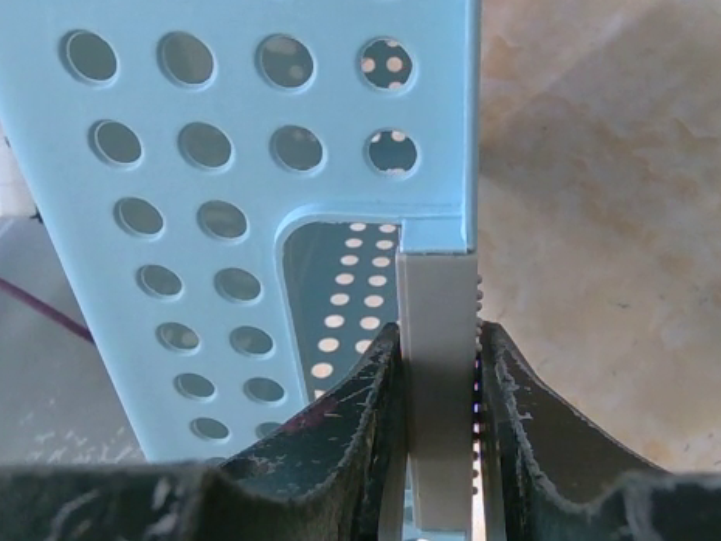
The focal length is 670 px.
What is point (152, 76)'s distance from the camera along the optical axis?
115 mm

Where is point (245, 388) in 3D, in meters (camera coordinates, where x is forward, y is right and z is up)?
(0.163, -0.026, -0.027)

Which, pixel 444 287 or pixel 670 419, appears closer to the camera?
pixel 444 287

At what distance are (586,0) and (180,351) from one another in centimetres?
34.3

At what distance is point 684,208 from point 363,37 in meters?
0.259

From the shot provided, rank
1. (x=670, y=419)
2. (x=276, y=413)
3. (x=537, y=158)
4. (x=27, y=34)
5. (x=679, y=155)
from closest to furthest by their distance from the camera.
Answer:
1. (x=27, y=34)
2. (x=276, y=413)
3. (x=670, y=419)
4. (x=679, y=155)
5. (x=537, y=158)

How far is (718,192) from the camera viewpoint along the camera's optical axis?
11.76 inches

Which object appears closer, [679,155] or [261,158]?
[261,158]

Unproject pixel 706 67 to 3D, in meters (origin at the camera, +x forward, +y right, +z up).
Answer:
(0.320, 0.179, 0.105)

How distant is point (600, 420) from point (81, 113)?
0.267m

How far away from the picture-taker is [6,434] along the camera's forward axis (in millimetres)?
706

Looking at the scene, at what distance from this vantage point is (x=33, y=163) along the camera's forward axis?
12.7 centimetres

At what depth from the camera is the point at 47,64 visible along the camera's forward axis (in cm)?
11.5

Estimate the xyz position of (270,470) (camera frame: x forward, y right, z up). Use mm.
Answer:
(75, -9, -21)

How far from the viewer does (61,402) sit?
0.653 m

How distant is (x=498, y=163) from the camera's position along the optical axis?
0.398m

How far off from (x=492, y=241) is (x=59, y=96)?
0.962 ft

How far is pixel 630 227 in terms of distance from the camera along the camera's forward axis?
326mm

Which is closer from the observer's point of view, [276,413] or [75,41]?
[75,41]

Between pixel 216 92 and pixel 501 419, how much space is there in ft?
0.229

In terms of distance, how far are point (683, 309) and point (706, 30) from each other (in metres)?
0.153

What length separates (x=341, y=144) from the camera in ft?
0.384

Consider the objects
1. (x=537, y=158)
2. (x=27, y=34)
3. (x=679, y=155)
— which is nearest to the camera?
(x=27, y=34)
